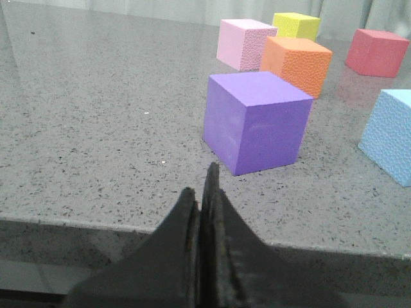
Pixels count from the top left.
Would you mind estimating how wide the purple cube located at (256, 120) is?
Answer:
8.2 cm.
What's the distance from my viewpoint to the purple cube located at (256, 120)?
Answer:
22.0 cm.
